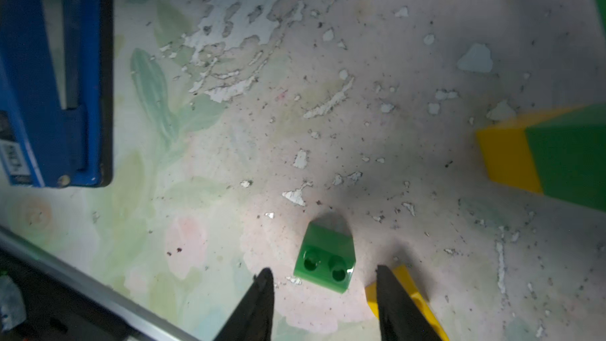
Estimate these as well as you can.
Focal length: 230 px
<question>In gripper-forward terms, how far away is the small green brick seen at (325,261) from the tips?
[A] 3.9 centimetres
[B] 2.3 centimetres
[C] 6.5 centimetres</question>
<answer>B</answer>
